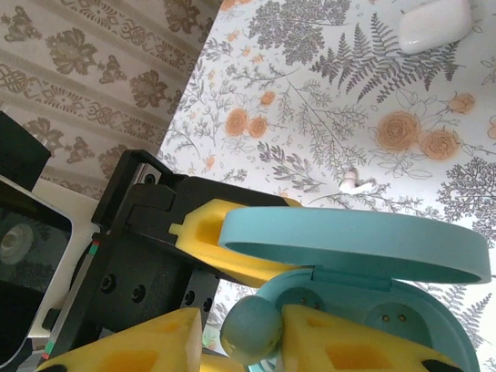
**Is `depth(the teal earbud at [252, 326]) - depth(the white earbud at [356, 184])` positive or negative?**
Negative.

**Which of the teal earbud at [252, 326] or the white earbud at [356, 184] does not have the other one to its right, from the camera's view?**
The white earbud.

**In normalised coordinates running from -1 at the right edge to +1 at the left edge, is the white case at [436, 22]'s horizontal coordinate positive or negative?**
Negative.

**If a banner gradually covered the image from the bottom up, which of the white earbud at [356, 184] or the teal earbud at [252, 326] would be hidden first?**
The teal earbud.

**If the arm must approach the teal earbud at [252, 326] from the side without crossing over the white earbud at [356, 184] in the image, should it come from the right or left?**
Left.

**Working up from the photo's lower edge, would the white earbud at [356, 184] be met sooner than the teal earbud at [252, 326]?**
No.

